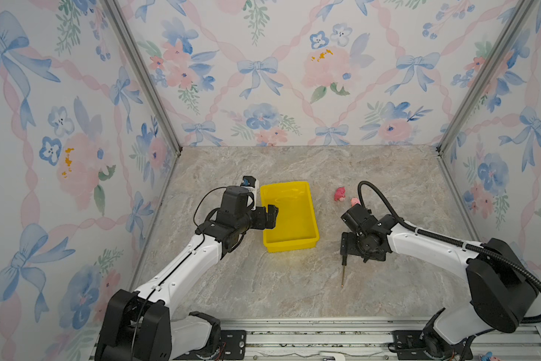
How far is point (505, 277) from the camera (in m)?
0.483
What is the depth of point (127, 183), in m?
0.902
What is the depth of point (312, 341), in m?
0.770
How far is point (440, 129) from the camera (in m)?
1.186
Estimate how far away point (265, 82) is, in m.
1.021
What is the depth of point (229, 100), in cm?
107.3
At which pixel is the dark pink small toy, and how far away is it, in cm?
(340, 194), 103.0 cm
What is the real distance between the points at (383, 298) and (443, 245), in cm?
39.8
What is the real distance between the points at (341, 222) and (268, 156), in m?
0.425
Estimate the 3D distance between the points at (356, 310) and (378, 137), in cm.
72.6
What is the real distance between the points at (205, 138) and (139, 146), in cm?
29.5
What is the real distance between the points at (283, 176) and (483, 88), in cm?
79.6
